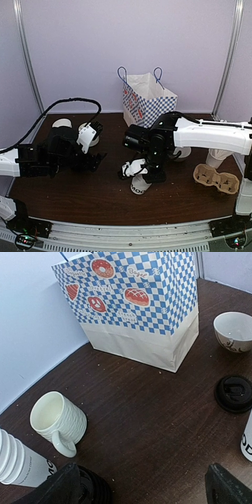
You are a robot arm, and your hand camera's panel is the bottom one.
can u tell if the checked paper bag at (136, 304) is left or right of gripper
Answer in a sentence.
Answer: With respect to the fingers, the checked paper bag at (136, 304) is located on the left.
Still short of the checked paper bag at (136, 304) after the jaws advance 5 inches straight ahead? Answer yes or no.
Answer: yes
